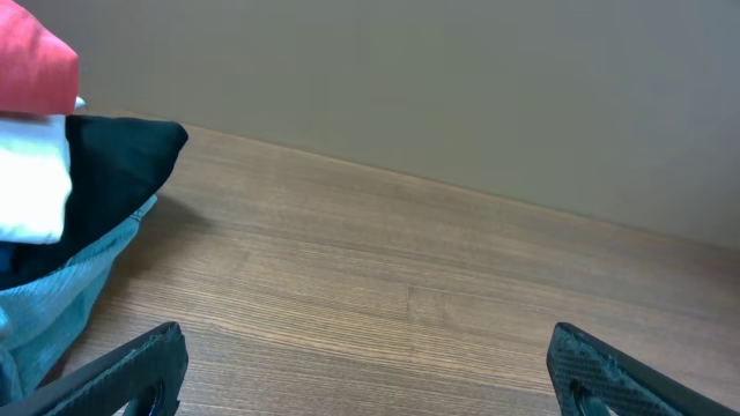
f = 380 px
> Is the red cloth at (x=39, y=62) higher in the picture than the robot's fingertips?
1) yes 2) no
1) yes
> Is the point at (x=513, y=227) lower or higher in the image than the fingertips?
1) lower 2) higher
2) higher
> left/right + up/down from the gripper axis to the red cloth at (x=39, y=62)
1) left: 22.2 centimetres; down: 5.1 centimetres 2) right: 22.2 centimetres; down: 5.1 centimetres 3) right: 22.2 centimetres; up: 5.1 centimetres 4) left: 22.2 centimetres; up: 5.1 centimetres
4) left: 22.2 centimetres; up: 5.1 centimetres
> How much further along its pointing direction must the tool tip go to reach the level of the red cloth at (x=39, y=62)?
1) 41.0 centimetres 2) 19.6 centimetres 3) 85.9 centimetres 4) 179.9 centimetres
2) 19.6 centimetres
